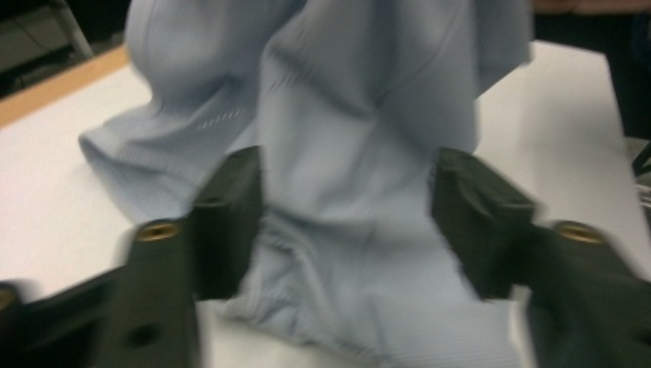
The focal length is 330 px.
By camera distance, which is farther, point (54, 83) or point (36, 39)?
point (36, 39)

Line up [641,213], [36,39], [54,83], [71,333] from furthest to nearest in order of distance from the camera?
[36,39] → [54,83] → [641,213] → [71,333]

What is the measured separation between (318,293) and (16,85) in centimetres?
210.9

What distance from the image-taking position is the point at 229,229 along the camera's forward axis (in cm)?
7.3

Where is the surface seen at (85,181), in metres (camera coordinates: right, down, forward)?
(-0.181, -0.002, 0.249)

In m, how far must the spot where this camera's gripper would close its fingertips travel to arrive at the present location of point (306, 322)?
0.091

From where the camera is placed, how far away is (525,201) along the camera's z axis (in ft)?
0.237

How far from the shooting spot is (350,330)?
15.2cm

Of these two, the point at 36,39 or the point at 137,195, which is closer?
the point at 137,195

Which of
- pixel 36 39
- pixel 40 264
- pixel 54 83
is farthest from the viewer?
pixel 36 39

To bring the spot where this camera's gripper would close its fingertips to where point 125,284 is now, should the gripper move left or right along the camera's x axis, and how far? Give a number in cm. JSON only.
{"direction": "left", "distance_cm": 3.9}

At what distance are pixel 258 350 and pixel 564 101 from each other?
35.5cm

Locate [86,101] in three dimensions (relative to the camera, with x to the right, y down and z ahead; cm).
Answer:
(-23.8, -8.2, 32.9)

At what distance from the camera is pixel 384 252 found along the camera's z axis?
171 mm

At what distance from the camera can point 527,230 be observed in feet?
0.234

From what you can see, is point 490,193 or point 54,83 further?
point 54,83

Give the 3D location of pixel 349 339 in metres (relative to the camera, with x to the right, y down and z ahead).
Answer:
(0.011, 0.071, 0.152)

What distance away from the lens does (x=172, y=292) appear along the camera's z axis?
56mm

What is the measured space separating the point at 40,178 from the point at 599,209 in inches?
16.03

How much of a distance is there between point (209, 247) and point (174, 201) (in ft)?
0.474

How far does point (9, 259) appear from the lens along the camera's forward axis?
0.661 feet

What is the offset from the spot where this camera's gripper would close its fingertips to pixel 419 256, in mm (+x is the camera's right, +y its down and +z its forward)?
(44, 42, 66)

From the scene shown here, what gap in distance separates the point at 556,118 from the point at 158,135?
0.331 meters

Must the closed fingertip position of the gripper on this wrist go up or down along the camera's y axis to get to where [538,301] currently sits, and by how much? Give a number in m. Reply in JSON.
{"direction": "down", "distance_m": 0.027}

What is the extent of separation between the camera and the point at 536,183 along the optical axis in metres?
0.245

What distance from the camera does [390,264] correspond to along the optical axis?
0.170m

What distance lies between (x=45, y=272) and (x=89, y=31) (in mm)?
2176
